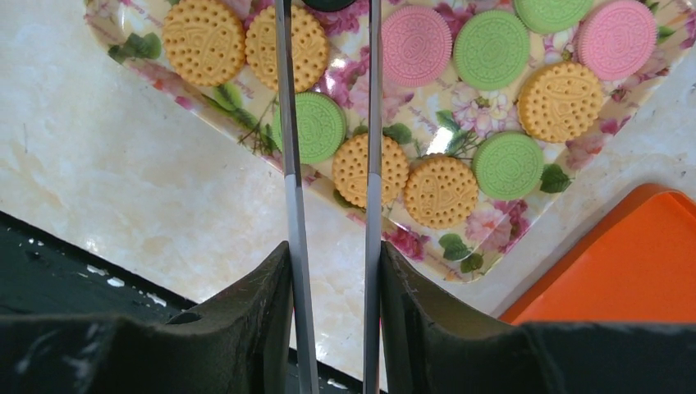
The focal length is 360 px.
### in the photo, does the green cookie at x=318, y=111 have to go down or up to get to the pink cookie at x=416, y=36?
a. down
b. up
b

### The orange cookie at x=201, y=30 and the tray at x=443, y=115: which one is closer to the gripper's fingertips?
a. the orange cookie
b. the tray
b

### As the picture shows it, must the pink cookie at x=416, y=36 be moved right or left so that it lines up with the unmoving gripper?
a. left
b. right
a

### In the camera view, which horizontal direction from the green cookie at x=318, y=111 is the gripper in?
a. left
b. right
b

